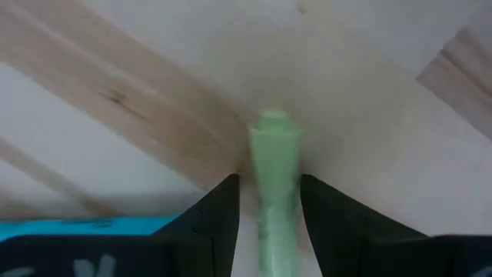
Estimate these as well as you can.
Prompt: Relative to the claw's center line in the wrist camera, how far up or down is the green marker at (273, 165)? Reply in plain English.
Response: 9 millimetres up relative to the gripper axis.

